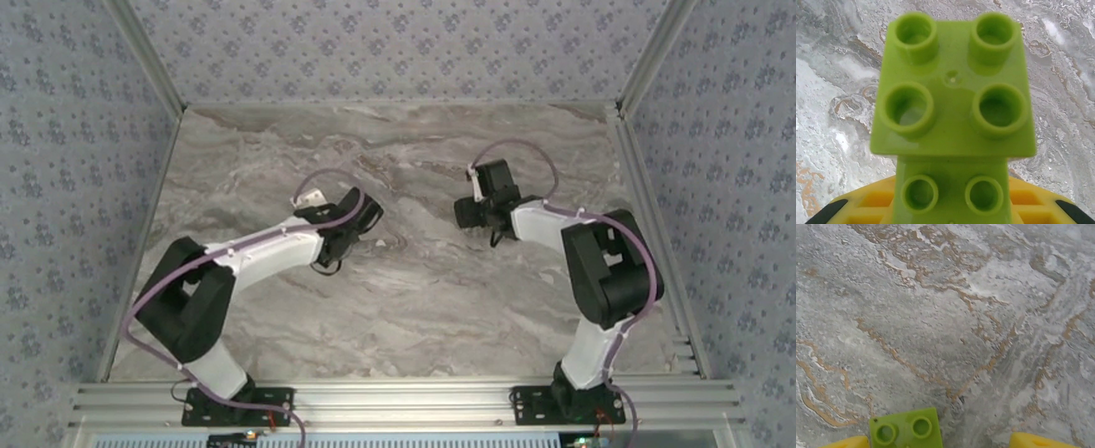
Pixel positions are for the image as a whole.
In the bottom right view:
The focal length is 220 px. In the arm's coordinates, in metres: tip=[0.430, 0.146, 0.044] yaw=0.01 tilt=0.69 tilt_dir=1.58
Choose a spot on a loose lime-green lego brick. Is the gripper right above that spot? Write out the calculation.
Loose lime-green lego brick: pixel (907, 447)
Where the gripper would land: (939, 443)
Error right in the image: about -0.014 m
Error up in the image: about -0.002 m
Image right, in the arm's axes = (cos(yaw), sin(yaw)) = (cos(0.01), sin(0.01)) = (1.000, 0.010)
Image up, in the arm's axes = (-sin(yaw), cos(yaw)) = (-0.010, 1.000)
Move = error right * image right + error up * image up = -0.014 * (1.000, 0.010) + (-0.002) * (-0.010, 1.000) = (-0.014, -0.002) m
Goal = tip + move = (0.430, 0.146) + (-0.014, -0.002) = (0.416, 0.144) m
Distance to move = sqrt((-0.014)^2 + (-0.002)^2) = 0.014 m
Lined up (within 0.02 m)? 0.014 < 0.02, so yes
